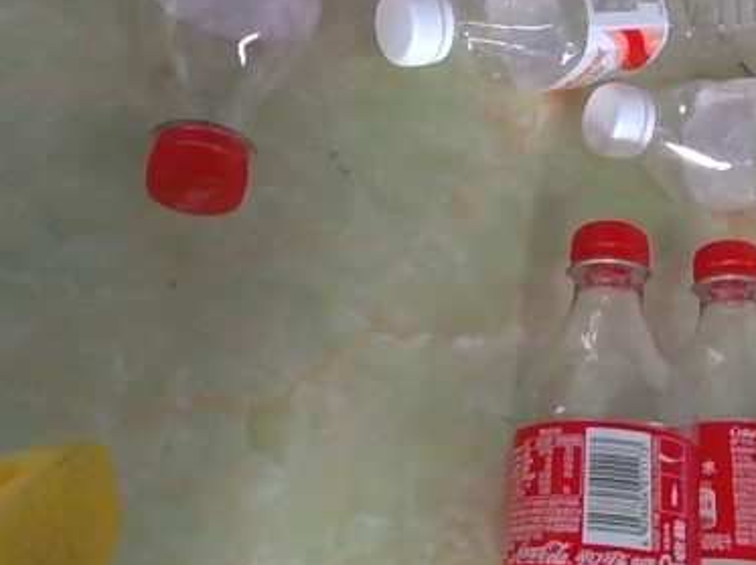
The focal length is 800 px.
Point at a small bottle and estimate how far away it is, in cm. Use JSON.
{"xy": [602, 561], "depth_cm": 22.4}
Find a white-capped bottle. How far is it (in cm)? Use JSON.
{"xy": [558, 13], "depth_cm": 32.2}
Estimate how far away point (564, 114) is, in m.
0.376
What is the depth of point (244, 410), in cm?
25.2
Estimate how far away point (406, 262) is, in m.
0.302
